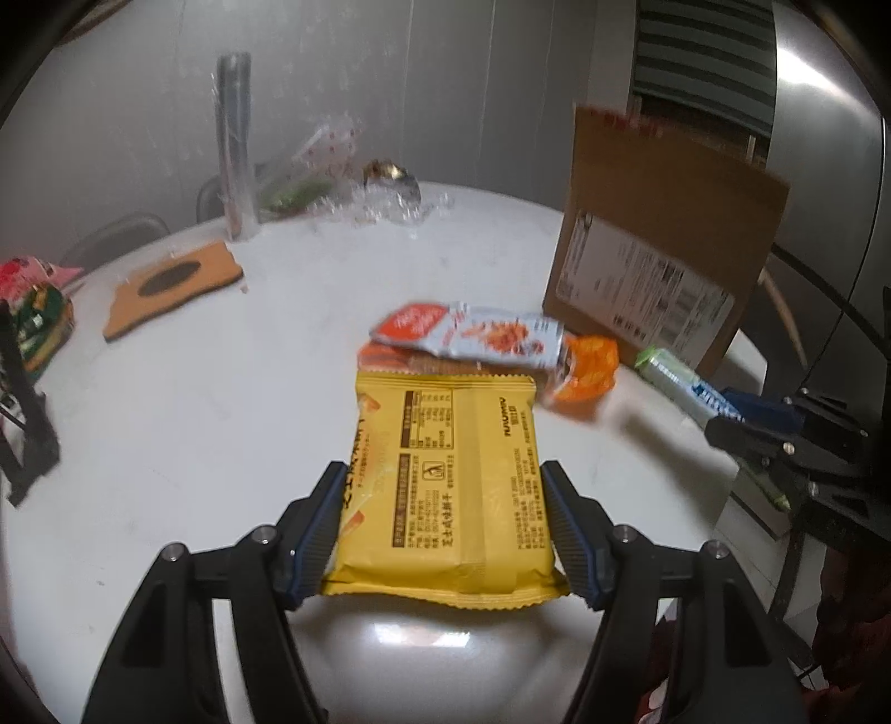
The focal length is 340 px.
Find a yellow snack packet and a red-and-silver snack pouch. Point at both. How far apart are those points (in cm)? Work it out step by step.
Yellow snack packet: at (446, 474), depth ≈ 11.1 cm
Red-and-silver snack pouch: at (474, 334), depth ≈ 22.1 cm
Offset across the image ≈ 6.2 cm
Depth offset = 22.1 − 11.1 = 11.0 cm
Distance = √(offset across the image² + depth offset²) = √(6.2² + 11.0²) = 12.6 cm
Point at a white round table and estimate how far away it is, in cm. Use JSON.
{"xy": [223, 401], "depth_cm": 18.7}
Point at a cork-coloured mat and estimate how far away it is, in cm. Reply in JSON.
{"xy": [173, 279], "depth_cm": 30.4}
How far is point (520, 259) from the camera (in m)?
0.390
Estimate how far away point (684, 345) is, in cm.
19.6
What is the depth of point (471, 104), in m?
1.081
